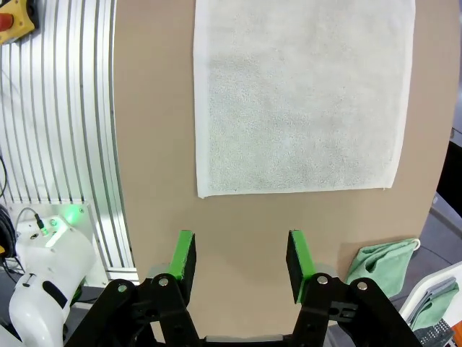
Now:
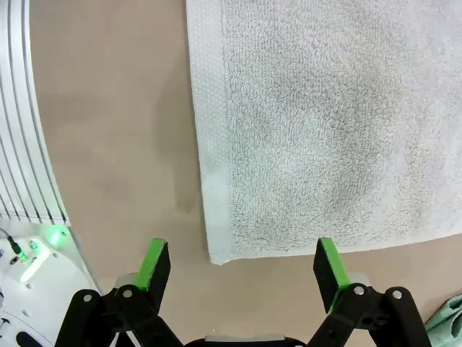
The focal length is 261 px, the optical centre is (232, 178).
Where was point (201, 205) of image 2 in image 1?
[196, 164]
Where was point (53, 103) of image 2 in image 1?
[127, 112]
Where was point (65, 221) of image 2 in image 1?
[83, 202]
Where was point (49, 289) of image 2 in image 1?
[67, 254]
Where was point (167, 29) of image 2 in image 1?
[187, 86]
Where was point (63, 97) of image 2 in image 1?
[133, 110]
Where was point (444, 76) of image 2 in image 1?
[313, 102]
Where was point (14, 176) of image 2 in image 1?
[43, 167]
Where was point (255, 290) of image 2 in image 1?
[222, 218]
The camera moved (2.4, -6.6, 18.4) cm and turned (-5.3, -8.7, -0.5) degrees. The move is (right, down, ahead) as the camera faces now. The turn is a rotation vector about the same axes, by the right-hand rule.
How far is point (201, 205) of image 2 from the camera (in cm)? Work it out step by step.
Same point in image 1: (196, 164)
Lens distortion: small
Without the rotation = (196, 164) rotated by (5.3, 8.7, 0.5) degrees = (236, 140)
Disparity in y = 140 - 205 = -65 px
Pixels from centre = 140 - 178 = -38 px
Depth = (focal length * move down - pixels from centre * move ahead) / disparity = (261 * (-6.6) - (-38) * 18.4) / (-65) = (-1722.6 - (-699.2)) / (-65) = -1023.4 / (-65) = 15.7 cm
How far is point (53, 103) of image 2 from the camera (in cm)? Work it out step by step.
Same point in image 1: (127, 112)
Lens distortion: too large to triangulate
Depth by eye ~ 12.8 cm
